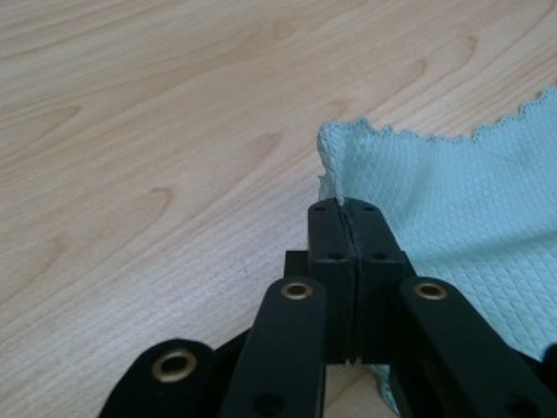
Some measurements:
Query: How far away does the cloth @ 526,216 sit from the point where this was shot?
Result: Approximately 0.126 metres
Query: what's the real distance the point at 274,114 to the cloth @ 526,216
Result: Approximately 0.108 metres
Query: i need the depth for the point at 60,37
Result: Approximately 0.201 metres
Query: Could you estimate how far the point at 23,114 is from the camera?
Result: Approximately 0.177 metres
Query: What's the camera depth reading for the point at 375,77?
Result: Approximately 0.177 metres
Query: Estimate depth: the point at 232,293.
Result: Approximately 0.132 metres
Query: I need to know if the point at 129,227 is closer than 0.2 metres to the camera. Reply YES or NO.
Result: YES
